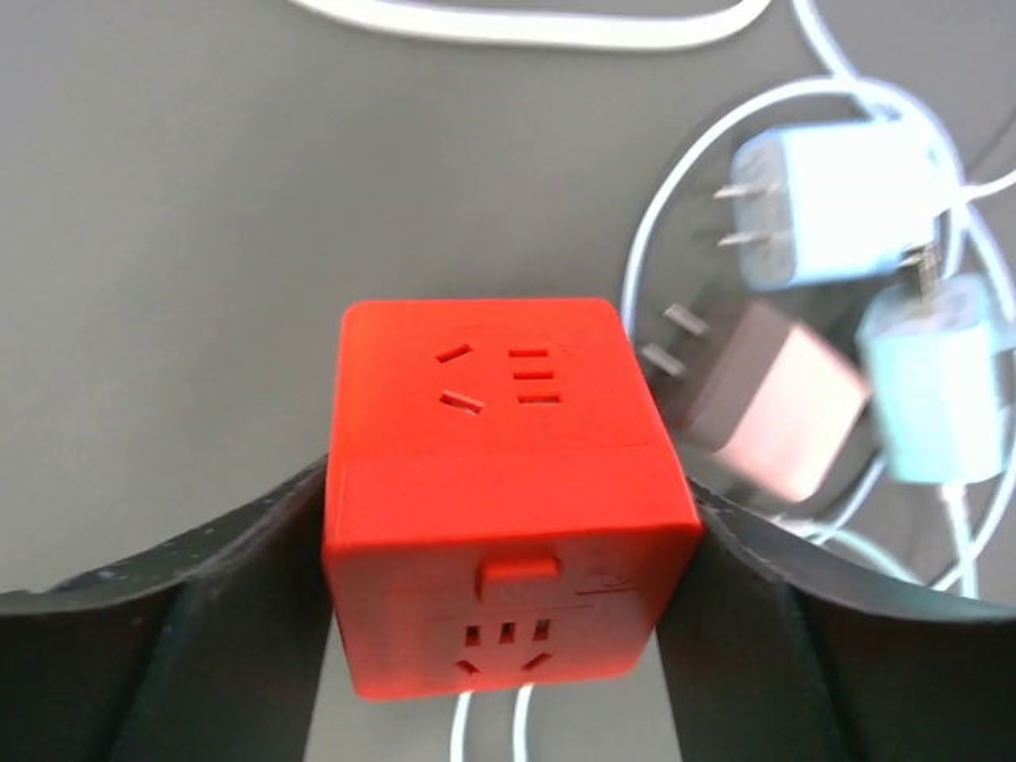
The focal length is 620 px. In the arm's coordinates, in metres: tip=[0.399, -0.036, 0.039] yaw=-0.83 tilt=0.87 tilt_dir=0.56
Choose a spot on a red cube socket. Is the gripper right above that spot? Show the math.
Red cube socket: at (513, 527)
Going straight down, the gripper lands at: (492, 470)
Error right in the picture ≈ -0.009 m, after correcting for the viewing angle (in raw pixels, the point is right of the landing spot)
Error up in the picture ≈ 0.000 m
Picture right, in the arm's axes = (cos(yaw), sin(yaw)) = (cos(-0.83), sin(-0.83)) = (0.675, -0.738)
Picture up, in the arm's axes = (-sin(yaw), cos(yaw)) = (0.738, 0.675)
Move = error right * picture right + error up * picture up = -0.009 * (0.675, -0.738) + 0.000 * (0.738, 0.675) = (-0.006, 0.007) m
Goal = tip + move = (0.399, -0.036) + (-0.006, 0.007) = (0.393, -0.029) m
Length of the move = sqrt((-0.006)^2 + 0.007^2) = 0.009 m
Lined up (within 0.02 m)? 0.009 < 0.02, so yes
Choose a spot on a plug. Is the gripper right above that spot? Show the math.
Plug: at (759, 392)
Going straight down, the gripper lands at: (492, 470)
Error right in the picture ≈ 0.068 m
Error up in the picture ≈ 0.019 m
Picture right, in the arm's axes = (cos(yaw), sin(yaw)) = (cos(-0.83), sin(-0.83)) = (0.675, -0.738)
Picture up, in the arm's axes = (-sin(yaw), cos(yaw)) = (0.738, 0.675)
Move = error right * picture right + error up * picture up = 0.068 * (0.675, -0.738) + 0.019 * (0.738, 0.675) = (0.060, -0.037) m
Goal = tip + move = (0.399, -0.036) + (0.060, -0.037) = (0.459, -0.073) m
Length of the move = sqrt(0.060^2 + (-0.037)^2) = 0.070 m
Lined up (within 0.02 m)? 0.070 >= 0.02, so no
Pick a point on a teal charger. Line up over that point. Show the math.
Teal charger: at (929, 350)
Going straight down, the gripper lands at: (492, 470)
Error right in the picture ≈ 0.105 m
Error up in the picture ≈ 0.030 m
Picture right, in the arm's axes = (cos(yaw), sin(yaw)) = (cos(-0.83), sin(-0.83)) = (0.675, -0.738)
Picture up, in the arm's axes = (-sin(yaw), cos(yaw)) = (0.738, 0.675)
Move = error right * picture right + error up * picture up = 0.105 * (0.675, -0.738) + 0.030 * (0.738, 0.675) = (0.093, -0.057) m
Goal = tip + move = (0.399, -0.036) + (0.093, -0.057) = (0.492, -0.093) m
Length of the move = sqrt(0.093^2 + (-0.057)^2) = 0.109 m
Lined up already (within 0.02 m)? 0.109 >= 0.02, so no
